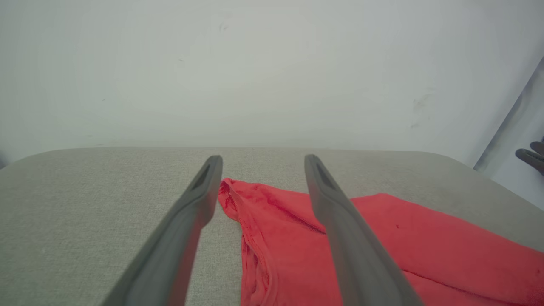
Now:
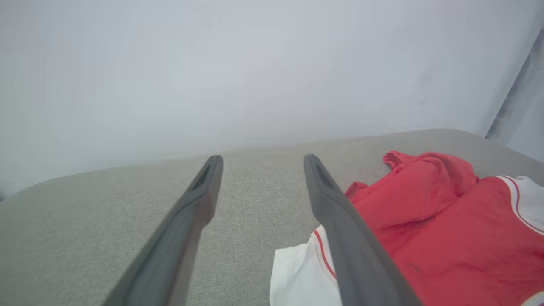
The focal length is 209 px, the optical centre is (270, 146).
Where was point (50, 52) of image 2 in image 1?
[76, 33]
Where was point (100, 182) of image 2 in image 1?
[105, 156]
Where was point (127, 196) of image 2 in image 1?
[129, 172]
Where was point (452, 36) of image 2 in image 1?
[448, 68]
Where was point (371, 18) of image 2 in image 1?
[374, 42]
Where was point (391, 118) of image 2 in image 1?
[384, 137]
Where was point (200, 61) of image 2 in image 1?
[212, 60]
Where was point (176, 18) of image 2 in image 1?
[196, 19]
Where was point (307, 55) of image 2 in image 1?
[310, 68]
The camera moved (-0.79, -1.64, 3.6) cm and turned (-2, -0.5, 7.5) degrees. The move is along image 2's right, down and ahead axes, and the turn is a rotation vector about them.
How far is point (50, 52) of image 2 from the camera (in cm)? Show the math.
Same point in image 1: (76, 33)
Lens distortion: too large to triangulate
Depth ≈ 42.3 cm
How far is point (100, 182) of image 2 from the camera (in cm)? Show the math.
Same point in image 1: (105, 156)
Lens distortion: small
Without the rotation = (105, 156) rotated by (2, 0.5, -7.5) degrees = (111, 170)
Parallax in y = 170 - 182 = -12 px
Pixels from centre = 170 - 146 = 24 px
Depth = (focal length * move down - pixels from centre * move ahead) / parallax = (209 * (-1.64) - 24 * 3.6) / (-12) = (-342.76 - 86.4) / (-12) = -429.16 / (-12) = 35.8 cm
